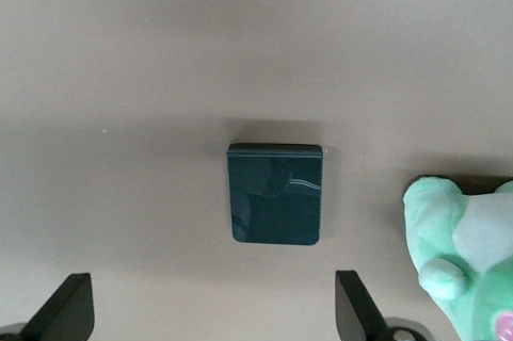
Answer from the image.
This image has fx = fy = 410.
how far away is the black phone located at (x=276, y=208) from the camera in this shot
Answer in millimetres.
around 321 millimetres
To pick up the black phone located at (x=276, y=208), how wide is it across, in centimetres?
around 7.0 centimetres
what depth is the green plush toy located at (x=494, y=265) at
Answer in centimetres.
around 20.1 centimetres
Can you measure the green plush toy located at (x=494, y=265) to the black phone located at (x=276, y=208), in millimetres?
around 154 millimetres
